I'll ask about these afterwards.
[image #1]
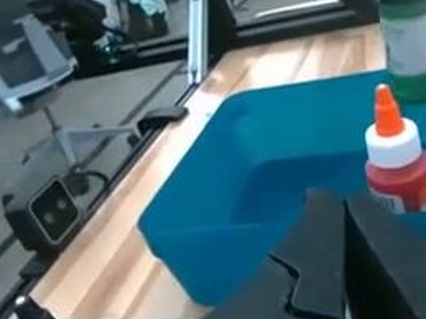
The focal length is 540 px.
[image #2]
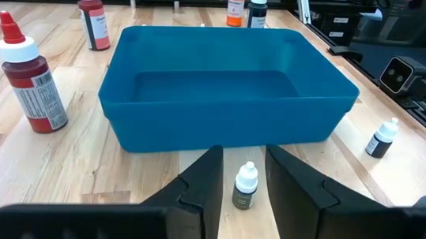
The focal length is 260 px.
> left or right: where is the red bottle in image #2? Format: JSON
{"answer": "left"}
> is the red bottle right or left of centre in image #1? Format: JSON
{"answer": "right"}
